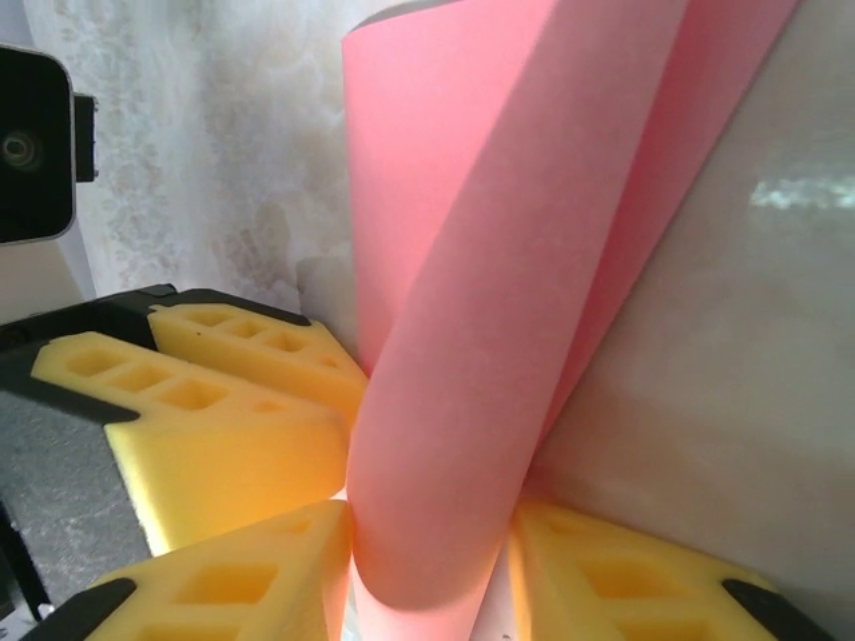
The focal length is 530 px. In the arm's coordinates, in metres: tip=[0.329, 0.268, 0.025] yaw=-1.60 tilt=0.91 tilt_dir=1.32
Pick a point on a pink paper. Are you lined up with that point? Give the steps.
Pink paper: at (456, 406)
Spot straight below the gripper: (431, 524)
Gap right in the picture ≈ 0.011 m
Gap up in the picture ≈ 0.028 m
Picture right, in the arm's axes = (cos(yaw), sin(yaw)) = (cos(-1.60), sin(-1.60)) = (-0.029, -1.000)
Picture up, in the arm's axes = (-sin(yaw), cos(yaw)) = (1.000, -0.029)
Move = gap right × picture right + gap up × picture up = 0.011 × (-0.029, -1.000) + 0.028 × (1.000, -0.029) = (0.028, -0.012) m
New position = tip + move = (0.329, 0.268) + (0.028, -0.012) = (0.357, 0.256) m
Length of the move = √(0.028² + (-0.012)²) = 0.030 m
Lined up (within 0.02 m)? 0.030 ≥ 0.02, so no
